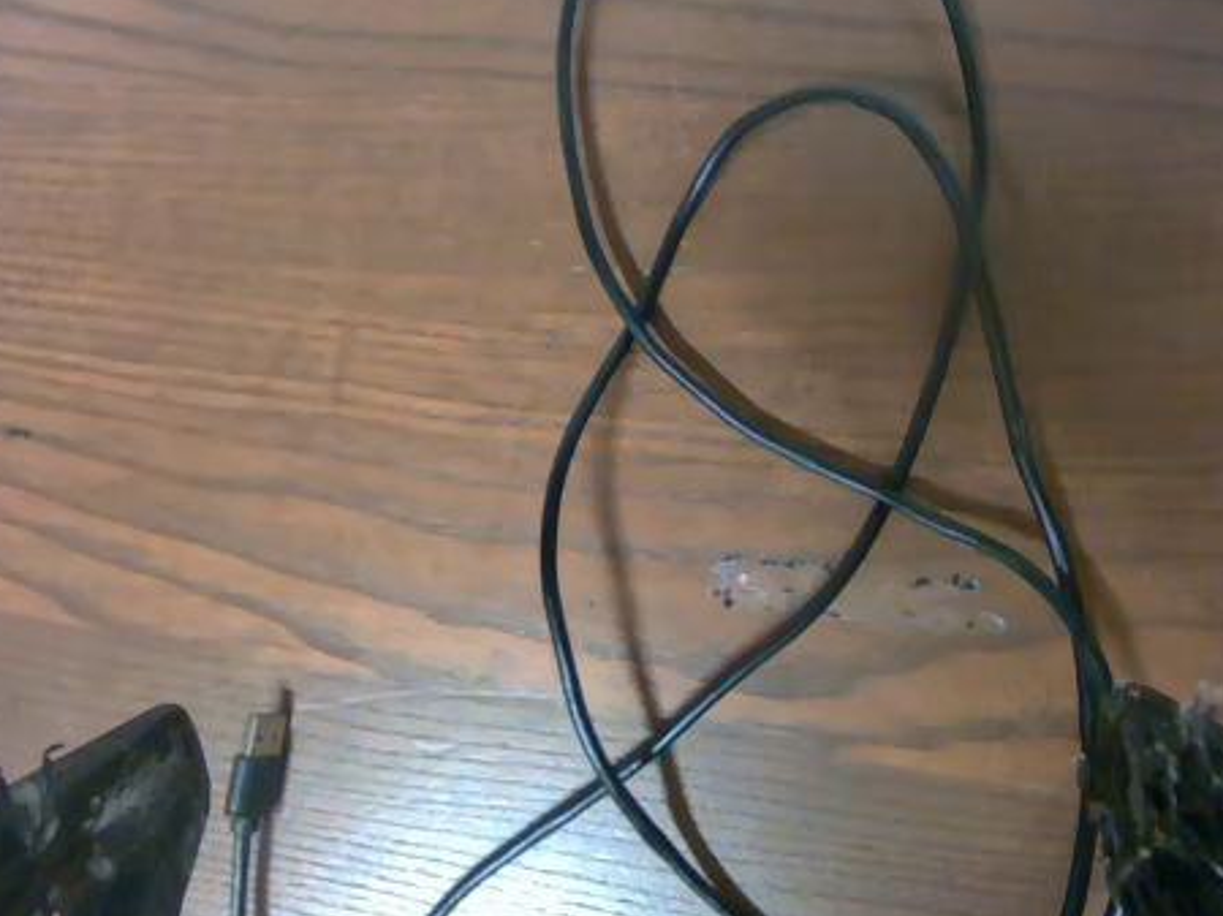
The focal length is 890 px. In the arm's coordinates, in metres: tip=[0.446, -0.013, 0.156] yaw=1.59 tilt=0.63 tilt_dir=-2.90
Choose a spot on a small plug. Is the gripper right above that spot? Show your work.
Small plug: pixel (259, 762)
Spot straight below the gripper: (717, 695)
Error right in the image ≈ -0.140 m
Error up in the image ≈ -0.023 m
Image right, in the arm's axes = (cos(yaw), sin(yaw)) = (cos(1.59), sin(1.59)) = (-0.019, 1.000)
Image up, in the arm's axes = (-sin(yaw), cos(yaw)) = (-1.000, -0.019)
Move = error right × image right + error up × image up = -0.140 × (-0.019, 1.000) + (-0.023) × (-1.000, -0.019) = (0.026, -0.140) m
Goal = tip + move = (0.446, -0.013) + (0.026, -0.140) = (0.472, -0.153) m
Distance to move = √(0.026² + (-0.140)²) = 0.142 m
Lined up (within 0.02 m)? 0.142 ≥ 0.02, so no
